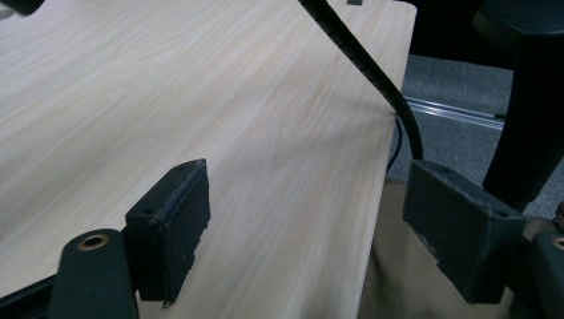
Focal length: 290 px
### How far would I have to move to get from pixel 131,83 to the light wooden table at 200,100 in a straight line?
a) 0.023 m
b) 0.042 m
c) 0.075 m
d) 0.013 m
c) 0.075 m

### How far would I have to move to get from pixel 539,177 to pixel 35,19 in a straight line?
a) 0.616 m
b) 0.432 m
a) 0.616 m

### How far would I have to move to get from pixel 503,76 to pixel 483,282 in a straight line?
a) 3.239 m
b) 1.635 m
b) 1.635 m

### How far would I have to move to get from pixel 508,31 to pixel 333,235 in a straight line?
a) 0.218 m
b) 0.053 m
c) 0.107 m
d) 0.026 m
a) 0.218 m

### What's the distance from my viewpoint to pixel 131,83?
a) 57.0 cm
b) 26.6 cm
b) 26.6 cm

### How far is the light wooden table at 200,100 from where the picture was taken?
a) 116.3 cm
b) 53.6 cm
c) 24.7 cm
c) 24.7 cm

